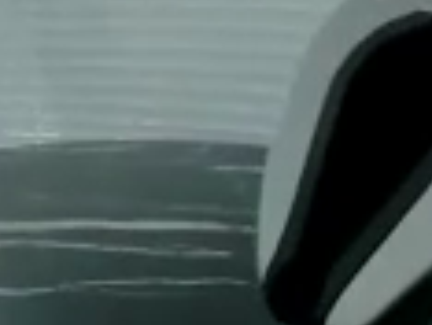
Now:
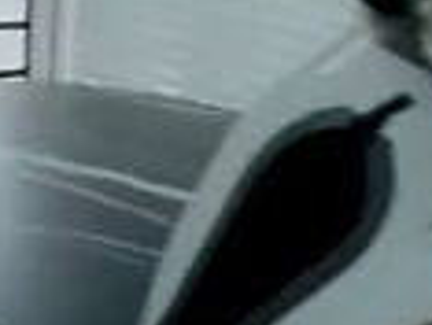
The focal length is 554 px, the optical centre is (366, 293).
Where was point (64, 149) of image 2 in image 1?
[19, 210]
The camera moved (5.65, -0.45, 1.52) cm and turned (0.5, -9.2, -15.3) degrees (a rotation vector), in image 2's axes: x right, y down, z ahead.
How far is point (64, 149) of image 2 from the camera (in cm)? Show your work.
In image 1: (19, 210)
Lens distortion: too large to triangulate
Depth by eye ≈ 38.4 cm
